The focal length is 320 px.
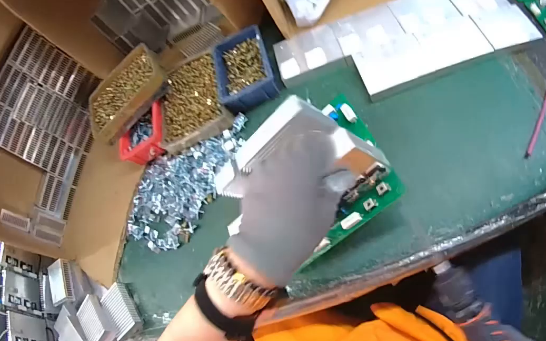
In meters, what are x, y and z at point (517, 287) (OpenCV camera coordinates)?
(0.401, 0.205, 0.405)

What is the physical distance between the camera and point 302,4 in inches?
21.10

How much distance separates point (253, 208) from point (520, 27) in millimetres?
493

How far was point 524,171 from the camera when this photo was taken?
33.5cm

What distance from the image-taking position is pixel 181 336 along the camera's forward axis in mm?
279

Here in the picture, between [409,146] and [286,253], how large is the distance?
0.25 meters

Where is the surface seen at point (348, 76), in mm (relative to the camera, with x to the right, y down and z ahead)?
(116, -150, 491)

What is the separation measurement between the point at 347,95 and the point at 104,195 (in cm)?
52.8

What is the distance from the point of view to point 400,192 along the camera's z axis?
0.33 metres

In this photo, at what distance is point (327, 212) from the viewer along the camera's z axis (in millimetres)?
290

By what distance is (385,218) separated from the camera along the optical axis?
0.40m

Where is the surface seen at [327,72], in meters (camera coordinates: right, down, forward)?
(0.086, -0.161, 0.509)

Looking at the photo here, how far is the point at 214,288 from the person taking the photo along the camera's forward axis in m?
0.28

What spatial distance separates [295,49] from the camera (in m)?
0.53

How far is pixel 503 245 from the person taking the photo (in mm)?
883
